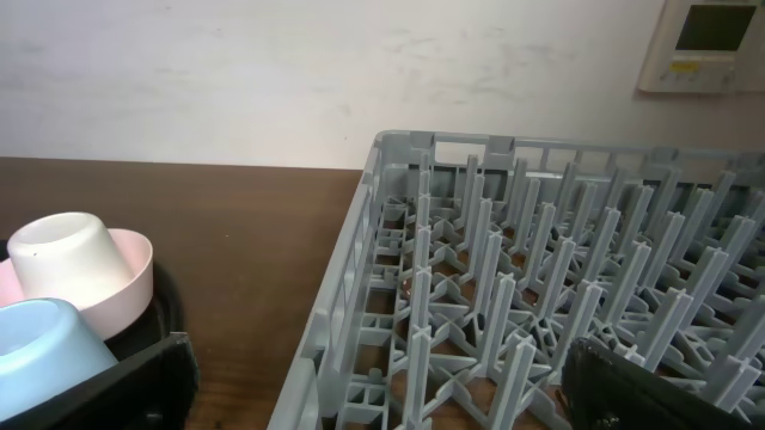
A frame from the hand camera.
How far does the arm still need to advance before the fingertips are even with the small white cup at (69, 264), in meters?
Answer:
0.16
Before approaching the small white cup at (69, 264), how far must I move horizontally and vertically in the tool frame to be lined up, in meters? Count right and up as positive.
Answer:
-0.22, -0.08
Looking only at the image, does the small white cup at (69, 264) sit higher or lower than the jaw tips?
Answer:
higher
